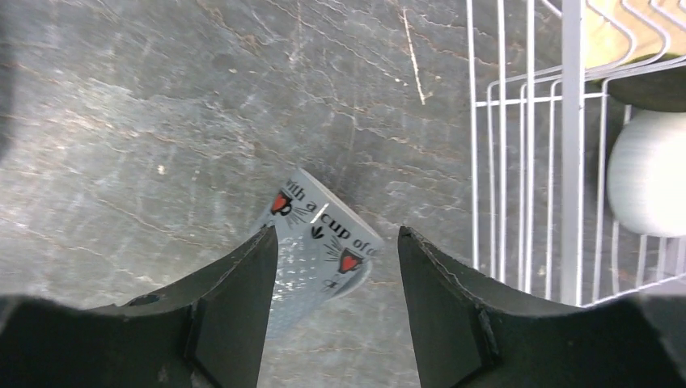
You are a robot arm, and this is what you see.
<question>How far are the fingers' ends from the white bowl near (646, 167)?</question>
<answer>Approx. 27.8 centimeters</answer>
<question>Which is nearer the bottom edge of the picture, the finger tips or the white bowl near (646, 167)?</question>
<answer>The finger tips</answer>
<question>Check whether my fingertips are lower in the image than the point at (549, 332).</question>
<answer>No</answer>
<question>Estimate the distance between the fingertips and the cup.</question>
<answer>Approx. 3.2 centimeters</answer>
